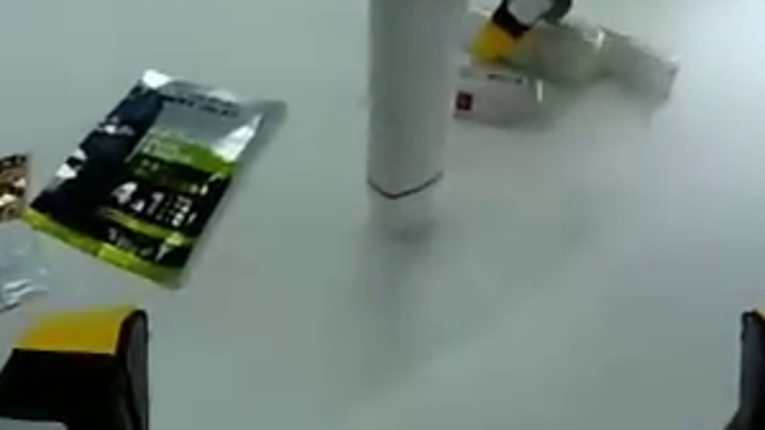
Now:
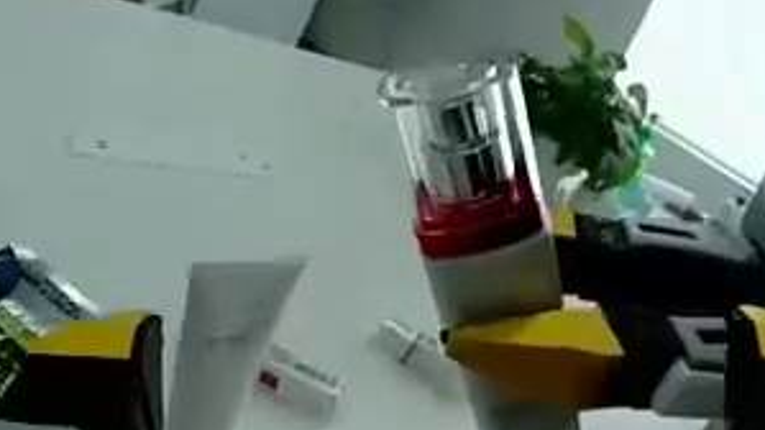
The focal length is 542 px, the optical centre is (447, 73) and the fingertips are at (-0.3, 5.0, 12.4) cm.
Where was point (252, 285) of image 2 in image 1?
out of view
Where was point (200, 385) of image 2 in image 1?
[404, 69]
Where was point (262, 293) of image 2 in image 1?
out of view
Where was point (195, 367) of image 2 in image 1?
[396, 40]
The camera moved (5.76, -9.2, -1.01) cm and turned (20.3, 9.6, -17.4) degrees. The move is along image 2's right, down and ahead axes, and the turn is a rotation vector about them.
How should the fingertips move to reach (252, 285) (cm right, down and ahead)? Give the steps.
Match in image 1: out of view, so can't triangulate
Depth ≈ 21.7 cm
Right of the camera ≈ -8.7 cm
Down from the camera ≈ 9.4 cm
From the fingertips = (right, down, depth) - fingertips = (-8.7, 9.4, 21.7) - (-0.3, 5.0, 12.4) = (-8.4, 4.4, 9.3) cm
Is that point where the fingertips would close? no
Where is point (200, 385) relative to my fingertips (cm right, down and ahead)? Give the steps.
Match in image 1: (404, 69)
Lens distortion: too large to triangulate
Depth ≈ 21.7 cm
Right of the camera ≈ -12.3 cm
Down from the camera ≈ 15.6 cm
From the fingertips = (right, down, depth) - fingertips = (-12.3, 15.6, 21.7) - (-0.3, 5.0, 12.4) = (-12.0, 10.6, 9.3) cm
Is that point where the fingertips would close? no
